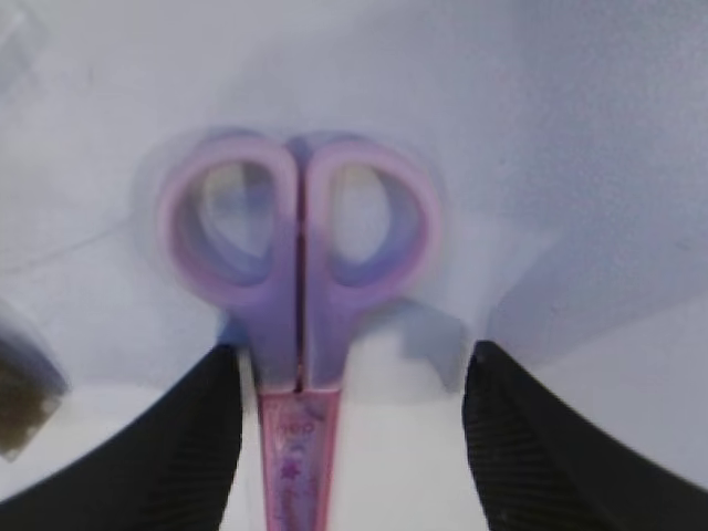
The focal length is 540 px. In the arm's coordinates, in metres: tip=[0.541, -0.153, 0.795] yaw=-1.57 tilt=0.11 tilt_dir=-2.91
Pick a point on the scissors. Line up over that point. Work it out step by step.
Scissors: at (300, 254)
Spot straight below the gripper: (351, 359)
Gap right in the image ≈ -0.010 m
Gap up in the image ≈ 0.027 m
Image right, in the arm's axes = (cos(yaw), sin(yaw)) = (cos(-1.57), sin(-1.57)) = (0.001, -1.000)
Image up, in the arm's axes = (-sin(yaw), cos(yaw)) = (1.000, 0.001)
Move = gap right × image right + gap up × image up = -0.010 × (0.001, -1.000) + 0.027 × (1.000, 0.001) = (0.027, 0.010) m
Goal = tip + move = (0.541, -0.153) + (0.027, 0.010) = (0.568, -0.143) m
Distance to move = √(0.027² + 0.010²) = 0.029 m
Lined up already (within 0.02 m)? 0.029 ≥ 0.02, so no
